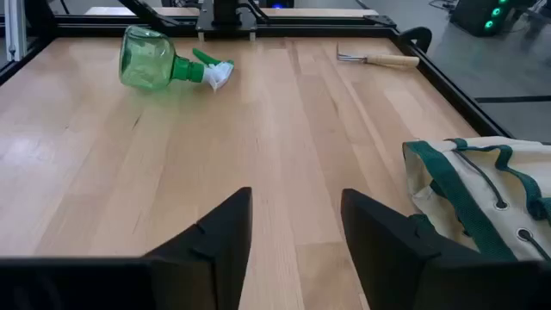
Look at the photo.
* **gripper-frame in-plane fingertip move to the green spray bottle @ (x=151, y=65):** 0.191 m left, 0.037 m up
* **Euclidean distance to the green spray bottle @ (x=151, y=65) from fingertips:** 0.382 m
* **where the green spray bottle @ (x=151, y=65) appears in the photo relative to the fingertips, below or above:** above
